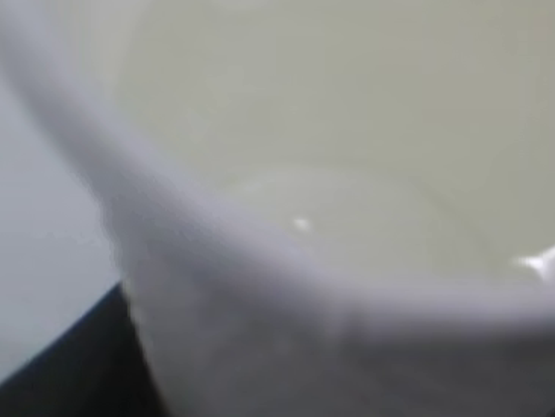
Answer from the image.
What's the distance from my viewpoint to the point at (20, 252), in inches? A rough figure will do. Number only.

10

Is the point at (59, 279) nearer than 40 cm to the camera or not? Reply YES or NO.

YES.

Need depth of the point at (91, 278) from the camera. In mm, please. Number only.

242

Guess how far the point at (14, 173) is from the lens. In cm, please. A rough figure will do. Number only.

27

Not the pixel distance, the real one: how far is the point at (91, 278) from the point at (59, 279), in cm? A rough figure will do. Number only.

1

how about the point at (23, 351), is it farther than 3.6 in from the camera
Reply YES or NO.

YES.

